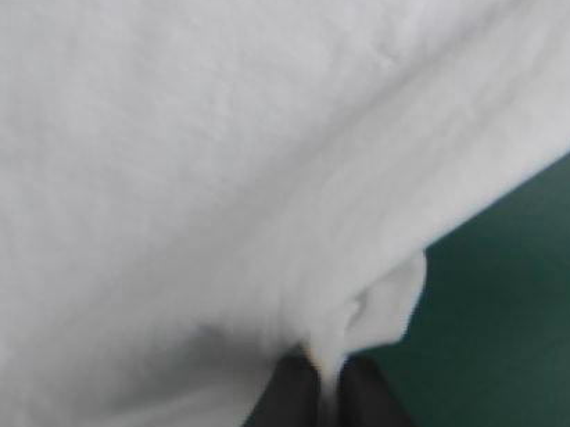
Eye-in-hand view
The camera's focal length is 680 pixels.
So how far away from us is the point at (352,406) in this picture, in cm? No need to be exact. 10 centimetres.
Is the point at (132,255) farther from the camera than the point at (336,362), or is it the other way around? The point at (132,255).
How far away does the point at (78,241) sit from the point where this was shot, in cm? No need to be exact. 16 centimetres.
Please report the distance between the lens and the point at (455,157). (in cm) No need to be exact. 14 centimetres.
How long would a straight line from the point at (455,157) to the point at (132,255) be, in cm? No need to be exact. 8 centimetres.
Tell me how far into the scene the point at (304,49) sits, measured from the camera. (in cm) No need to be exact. 14 centimetres.
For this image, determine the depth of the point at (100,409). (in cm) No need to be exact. 16 centimetres.
